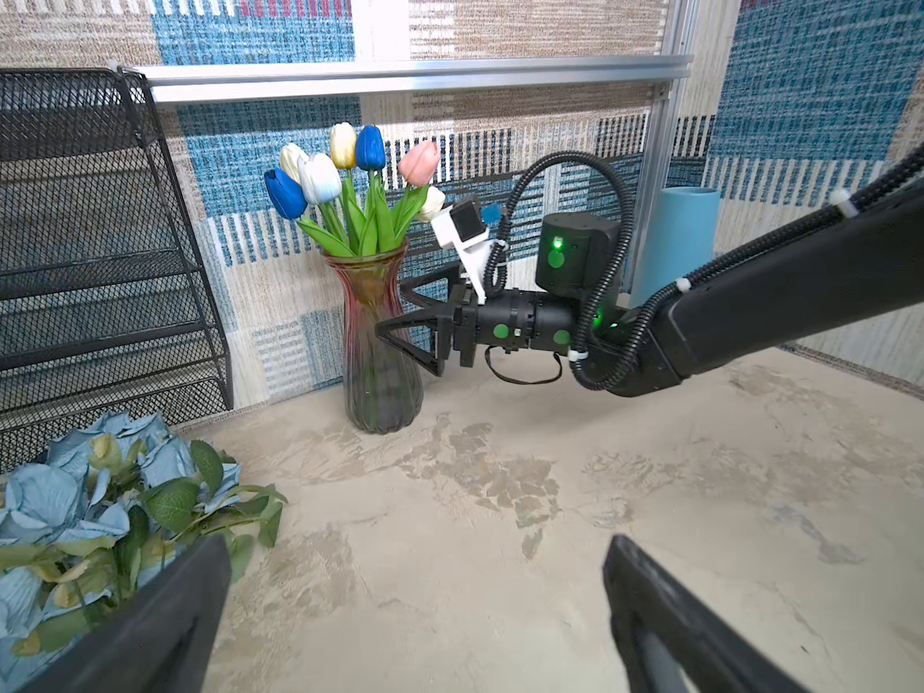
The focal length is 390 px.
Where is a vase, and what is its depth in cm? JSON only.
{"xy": [382, 379], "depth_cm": 46.1}
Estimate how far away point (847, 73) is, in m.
0.50
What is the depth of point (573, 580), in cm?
31.8
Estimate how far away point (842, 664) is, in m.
0.26
